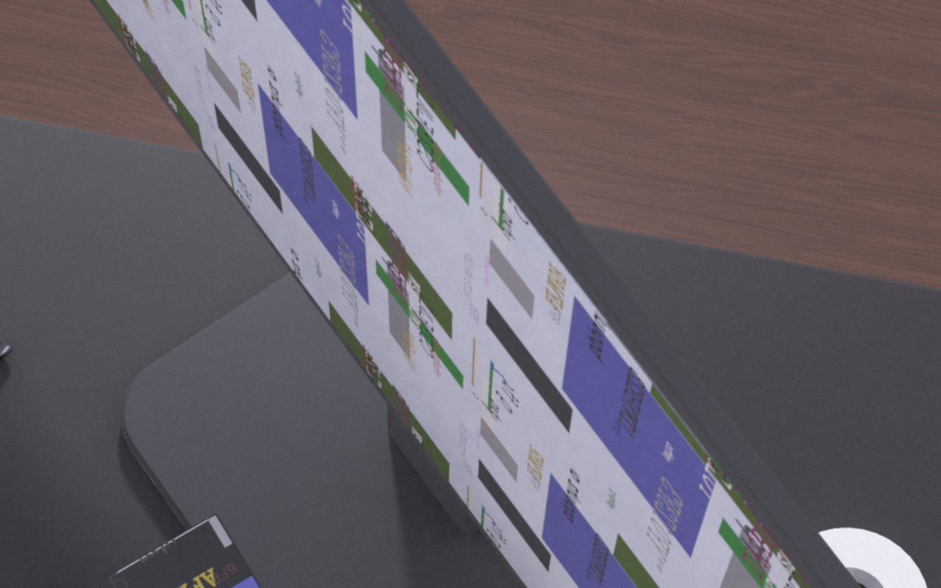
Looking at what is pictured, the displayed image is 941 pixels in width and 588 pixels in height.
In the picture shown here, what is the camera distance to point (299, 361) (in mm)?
1219

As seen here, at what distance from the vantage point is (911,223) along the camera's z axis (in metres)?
2.17

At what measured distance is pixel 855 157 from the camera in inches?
86.28

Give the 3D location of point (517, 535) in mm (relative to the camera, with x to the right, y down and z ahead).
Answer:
(17, 86, 1035)

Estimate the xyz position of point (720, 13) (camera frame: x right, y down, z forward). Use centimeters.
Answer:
(19.1, -21.4, 223.1)

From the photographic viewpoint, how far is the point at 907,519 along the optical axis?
120.9 centimetres

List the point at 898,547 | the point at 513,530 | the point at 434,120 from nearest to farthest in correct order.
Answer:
the point at 434,120 → the point at 513,530 → the point at 898,547

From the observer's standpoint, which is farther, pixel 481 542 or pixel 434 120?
pixel 481 542

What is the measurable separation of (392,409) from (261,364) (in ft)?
0.41

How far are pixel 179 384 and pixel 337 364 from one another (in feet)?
0.22

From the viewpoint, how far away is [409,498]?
3.935 ft

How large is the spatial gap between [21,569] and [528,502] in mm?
299

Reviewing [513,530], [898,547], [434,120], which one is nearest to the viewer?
[434,120]

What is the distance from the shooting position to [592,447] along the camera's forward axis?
33.61 inches

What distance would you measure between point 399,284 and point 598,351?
0.617ft

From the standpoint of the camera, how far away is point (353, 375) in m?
1.22

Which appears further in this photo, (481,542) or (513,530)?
(481,542)

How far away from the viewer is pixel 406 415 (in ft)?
3.57

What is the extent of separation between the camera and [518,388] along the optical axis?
35.20 inches

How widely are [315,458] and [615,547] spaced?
1.045 feet

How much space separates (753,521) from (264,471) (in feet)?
1.59

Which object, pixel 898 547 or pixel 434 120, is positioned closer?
pixel 434 120

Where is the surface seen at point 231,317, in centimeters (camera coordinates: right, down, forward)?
(-10.0, 1.0, 122.5)
